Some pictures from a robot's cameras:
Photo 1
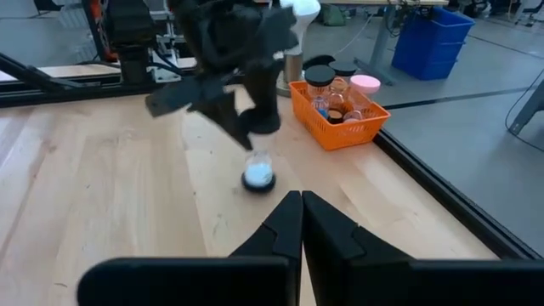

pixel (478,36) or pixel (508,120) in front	pixel (508,120)
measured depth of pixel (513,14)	5.06 m
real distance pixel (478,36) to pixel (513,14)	1.78 m
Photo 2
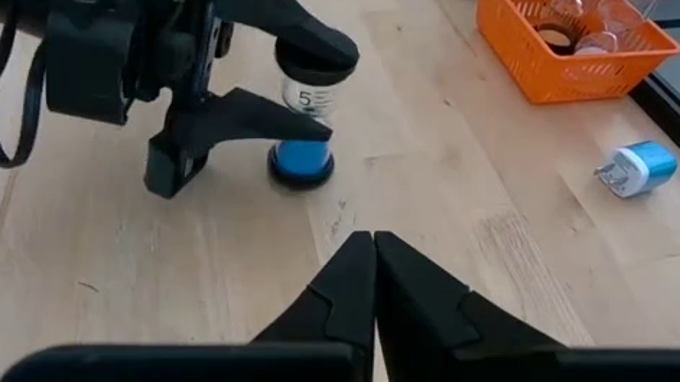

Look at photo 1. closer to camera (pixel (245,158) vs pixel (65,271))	pixel (65,271)
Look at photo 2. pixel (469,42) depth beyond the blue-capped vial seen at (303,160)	0.14 m
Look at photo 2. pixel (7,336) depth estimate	0.24 m
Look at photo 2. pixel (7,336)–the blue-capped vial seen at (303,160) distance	0.19 m
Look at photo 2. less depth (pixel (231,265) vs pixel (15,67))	pixel (231,265)
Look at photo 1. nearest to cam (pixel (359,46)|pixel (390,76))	pixel (390,76)
